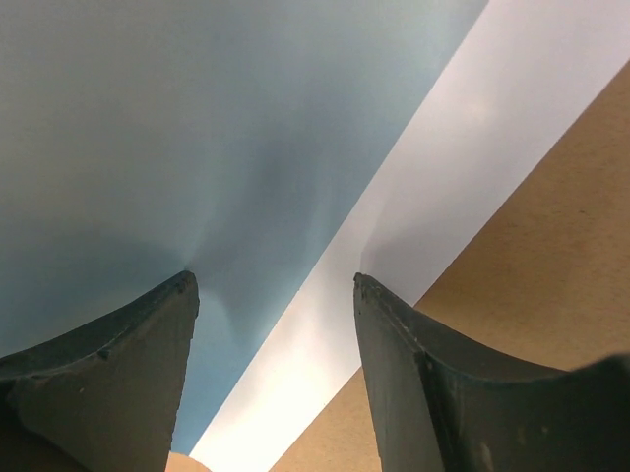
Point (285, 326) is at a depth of 17.5 centimetres.
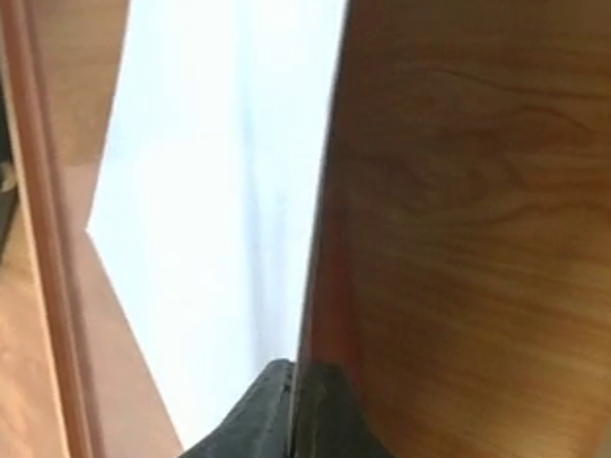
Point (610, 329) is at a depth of 19.1 centimetres.
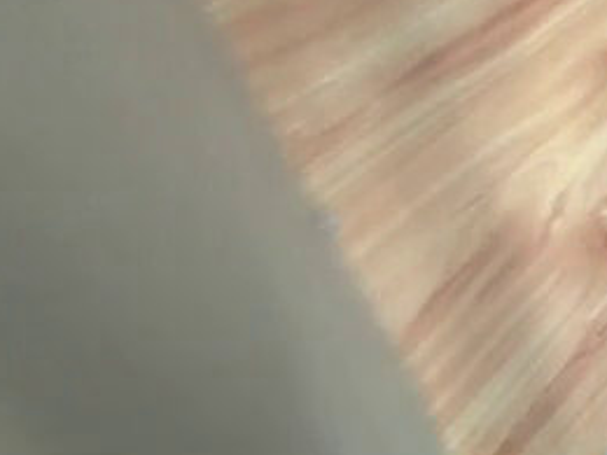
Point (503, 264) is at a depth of 46.2 centimetres.
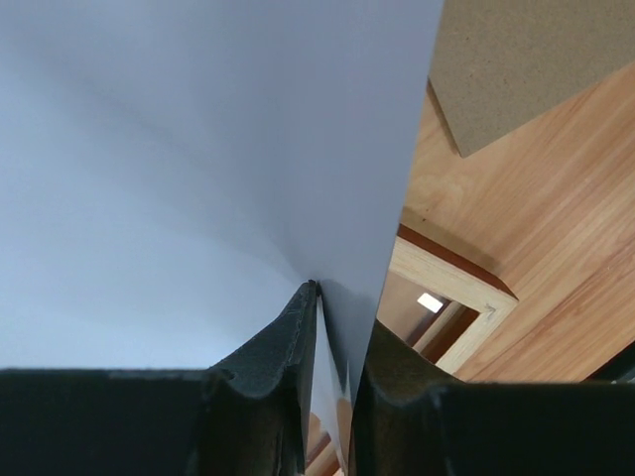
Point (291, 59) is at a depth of 14.7 centimetres.
